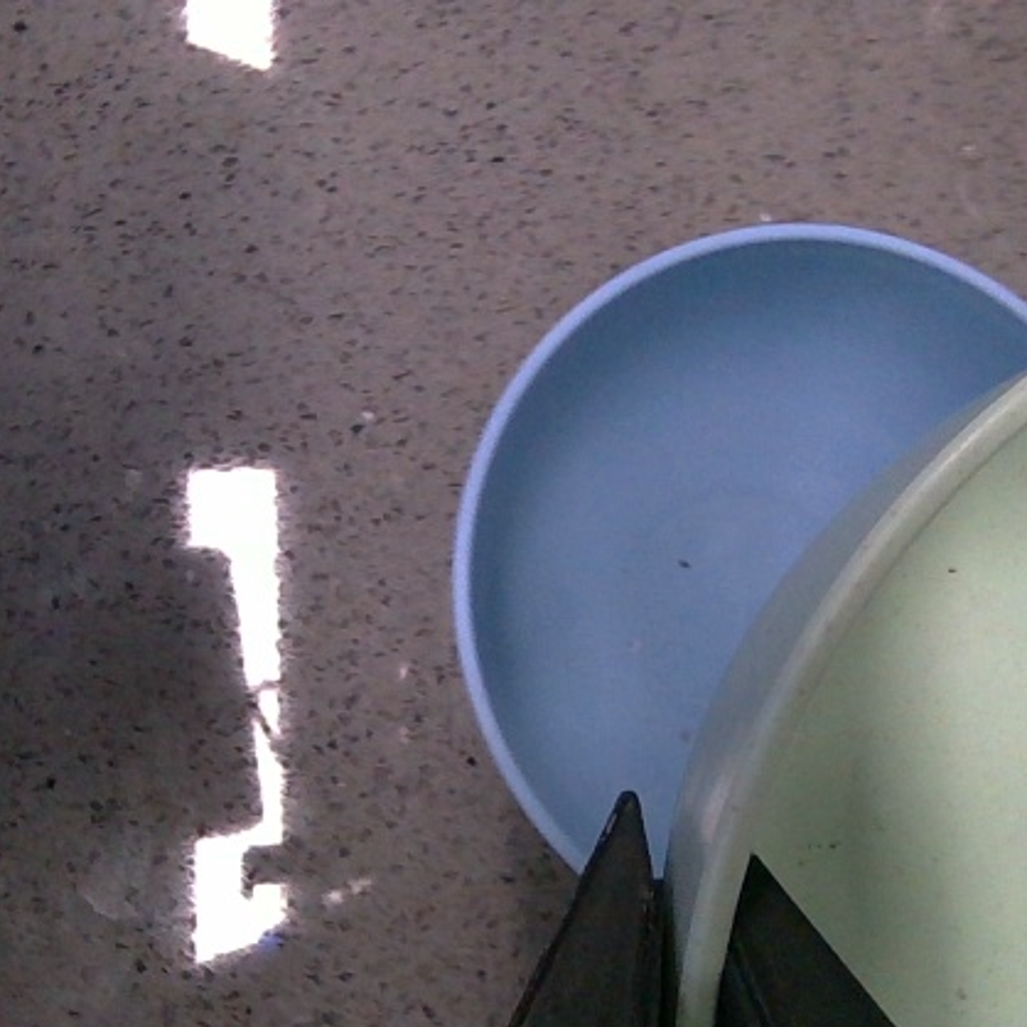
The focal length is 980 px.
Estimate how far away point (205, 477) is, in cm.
20.7
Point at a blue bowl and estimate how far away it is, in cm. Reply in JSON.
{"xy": [743, 379], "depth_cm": 19.4}
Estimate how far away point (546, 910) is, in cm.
20.5
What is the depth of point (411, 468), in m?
0.213
